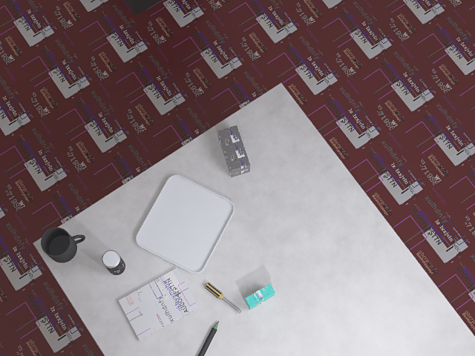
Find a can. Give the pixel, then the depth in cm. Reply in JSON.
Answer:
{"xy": [113, 262], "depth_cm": 234.4}

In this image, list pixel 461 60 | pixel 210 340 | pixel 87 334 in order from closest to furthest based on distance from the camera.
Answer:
pixel 210 340 < pixel 87 334 < pixel 461 60

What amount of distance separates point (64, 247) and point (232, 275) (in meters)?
0.52

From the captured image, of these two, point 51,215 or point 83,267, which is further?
point 51,215

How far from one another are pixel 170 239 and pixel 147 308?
0.718ft

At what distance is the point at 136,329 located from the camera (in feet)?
7.92

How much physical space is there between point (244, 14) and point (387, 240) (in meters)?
1.44

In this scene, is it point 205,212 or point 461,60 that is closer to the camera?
point 205,212

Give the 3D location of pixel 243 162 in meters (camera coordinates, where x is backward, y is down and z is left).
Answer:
(-2.492, -0.049, -0.017)

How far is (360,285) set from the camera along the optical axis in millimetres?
2464

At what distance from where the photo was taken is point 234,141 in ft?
8.24

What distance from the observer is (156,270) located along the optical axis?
247.4 cm

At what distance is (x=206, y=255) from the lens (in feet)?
8.15

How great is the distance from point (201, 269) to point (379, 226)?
56.5 cm

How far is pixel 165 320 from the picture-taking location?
2421 mm

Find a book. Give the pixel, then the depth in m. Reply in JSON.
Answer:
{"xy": [158, 304], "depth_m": 2.434}

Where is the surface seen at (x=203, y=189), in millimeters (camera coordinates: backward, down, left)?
(-2543, 36, 105)

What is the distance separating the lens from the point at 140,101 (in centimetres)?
342.2

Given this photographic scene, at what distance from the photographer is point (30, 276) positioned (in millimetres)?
3212
